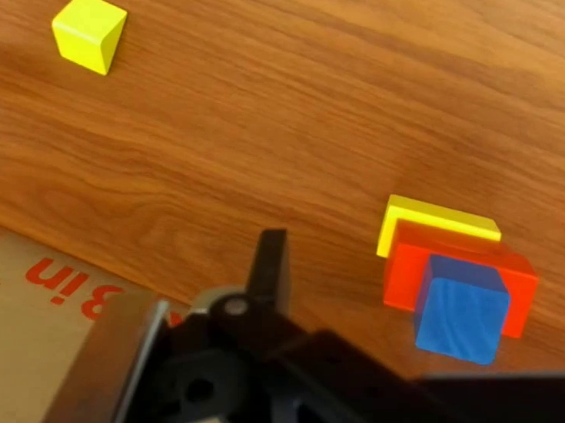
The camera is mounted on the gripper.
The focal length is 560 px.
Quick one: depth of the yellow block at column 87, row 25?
The distance from the camera to the yellow block at column 87, row 25 is 12.1 in.

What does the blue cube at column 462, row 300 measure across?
Measured across, the blue cube at column 462, row 300 comes to 1.3 in.

